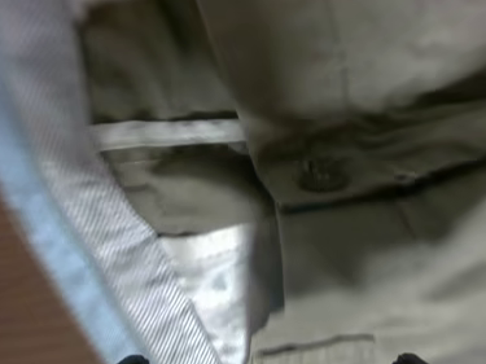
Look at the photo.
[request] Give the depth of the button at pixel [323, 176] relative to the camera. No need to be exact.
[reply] about 6 inches
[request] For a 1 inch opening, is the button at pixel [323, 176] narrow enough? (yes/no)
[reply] yes
